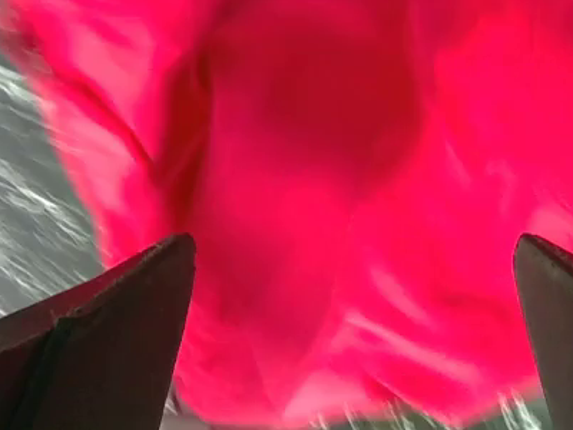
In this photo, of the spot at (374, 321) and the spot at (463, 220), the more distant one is the spot at (374, 321).
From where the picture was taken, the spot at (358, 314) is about 264mm away.
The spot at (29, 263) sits 602mm from the camera.
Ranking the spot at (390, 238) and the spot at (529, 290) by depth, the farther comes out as the spot at (390, 238).
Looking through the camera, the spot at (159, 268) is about 130mm away.
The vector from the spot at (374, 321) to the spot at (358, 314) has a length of 8mm.
